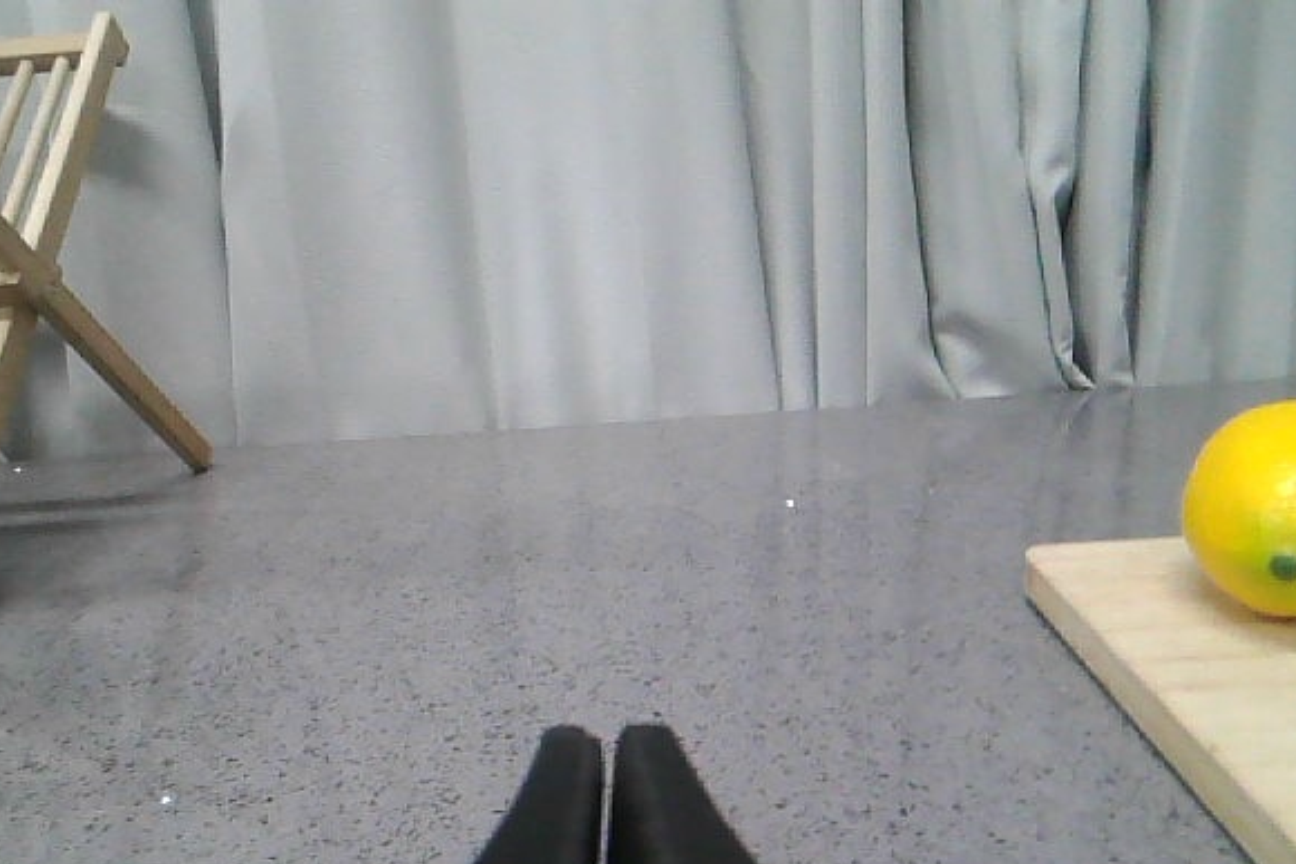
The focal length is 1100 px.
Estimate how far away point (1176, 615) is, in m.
0.360
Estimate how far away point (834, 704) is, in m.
0.360
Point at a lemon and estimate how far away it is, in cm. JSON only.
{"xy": [1261, 505], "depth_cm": 33.0}
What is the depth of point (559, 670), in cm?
39.9
